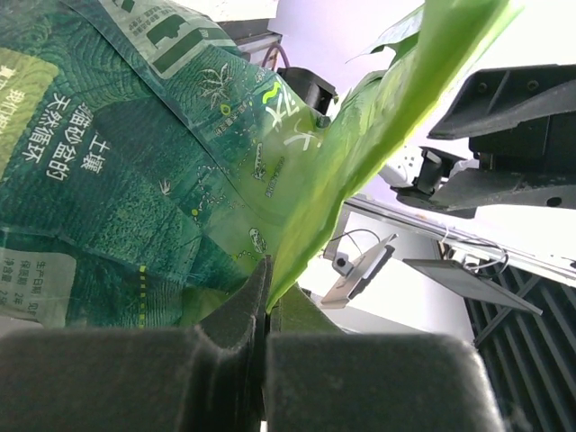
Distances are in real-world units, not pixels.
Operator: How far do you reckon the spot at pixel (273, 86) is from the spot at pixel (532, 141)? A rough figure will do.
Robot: 0.19 metres.
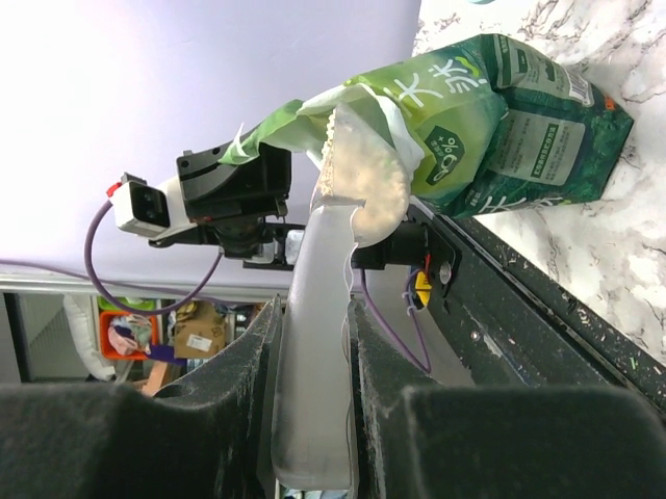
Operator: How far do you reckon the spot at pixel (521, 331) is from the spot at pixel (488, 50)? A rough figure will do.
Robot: 0.25 metres.
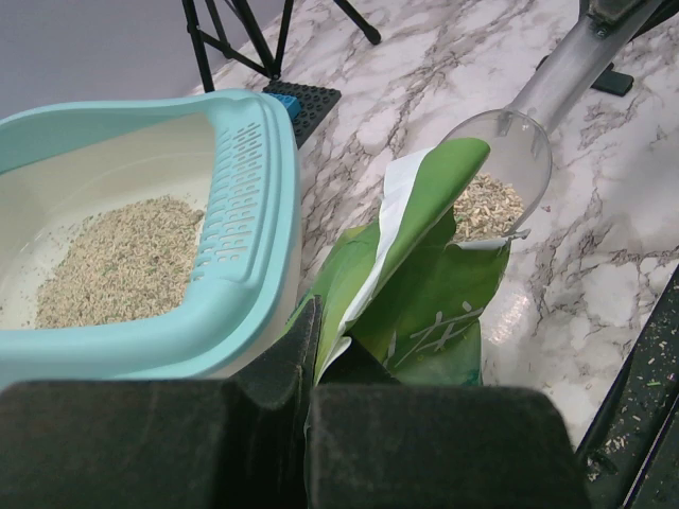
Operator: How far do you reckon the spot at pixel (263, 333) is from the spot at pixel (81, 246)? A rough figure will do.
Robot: 0.38 metres.
